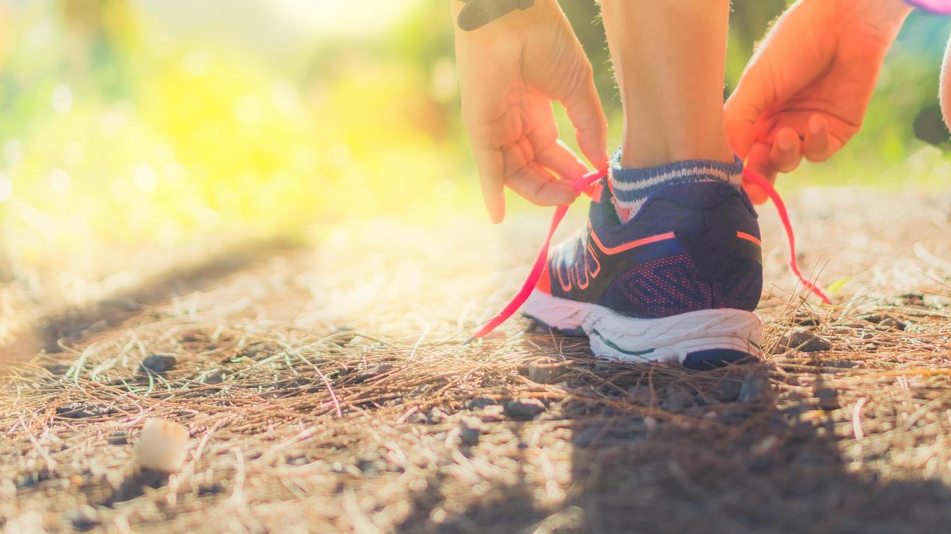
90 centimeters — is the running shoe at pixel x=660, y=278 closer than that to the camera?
Yes.
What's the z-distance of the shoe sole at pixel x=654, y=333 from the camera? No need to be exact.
About 63 centimeters.
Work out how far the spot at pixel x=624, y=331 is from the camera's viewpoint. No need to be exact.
About 64 centimeters.
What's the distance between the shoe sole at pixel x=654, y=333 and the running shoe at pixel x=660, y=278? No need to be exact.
About 3 centimeters.
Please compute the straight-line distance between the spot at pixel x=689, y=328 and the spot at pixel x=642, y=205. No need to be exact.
About 8 centimeters.
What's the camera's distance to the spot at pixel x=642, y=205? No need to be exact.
About 63 centimeters.
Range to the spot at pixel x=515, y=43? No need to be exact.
About 64 centimeters.
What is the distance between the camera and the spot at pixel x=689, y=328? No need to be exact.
About 62 centimeters.
